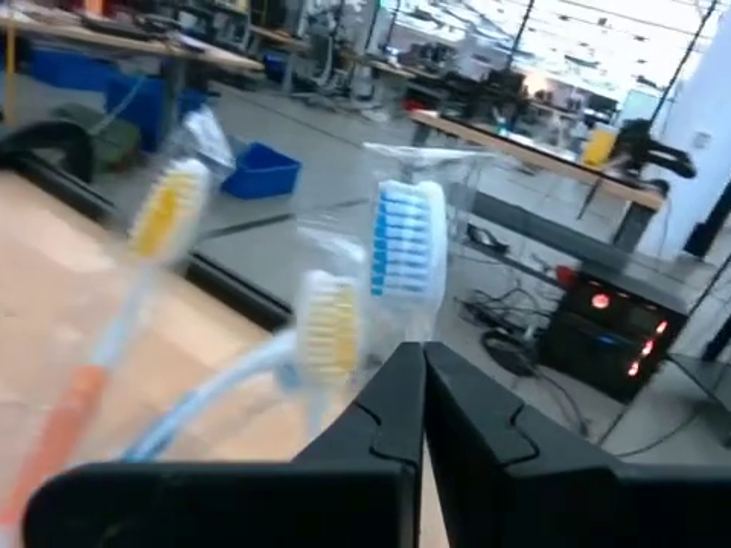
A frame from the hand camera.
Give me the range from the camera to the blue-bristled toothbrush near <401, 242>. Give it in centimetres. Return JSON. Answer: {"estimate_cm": 12.0}
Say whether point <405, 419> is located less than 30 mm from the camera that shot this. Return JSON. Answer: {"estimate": false}
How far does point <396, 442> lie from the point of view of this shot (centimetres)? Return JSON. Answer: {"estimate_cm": 6.2}
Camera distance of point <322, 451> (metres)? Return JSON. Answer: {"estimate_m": 0.061}
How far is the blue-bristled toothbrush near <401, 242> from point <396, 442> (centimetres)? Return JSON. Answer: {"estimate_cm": 6.5}
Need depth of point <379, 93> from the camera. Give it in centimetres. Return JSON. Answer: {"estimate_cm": 545.8}
